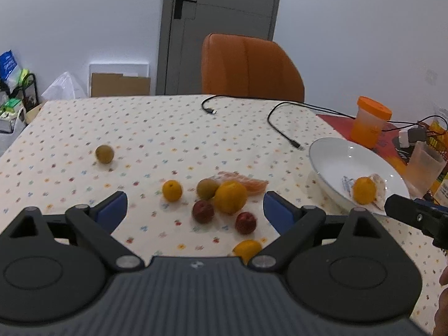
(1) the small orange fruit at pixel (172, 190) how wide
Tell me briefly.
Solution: About 2.4 centimetres, judging by the image.
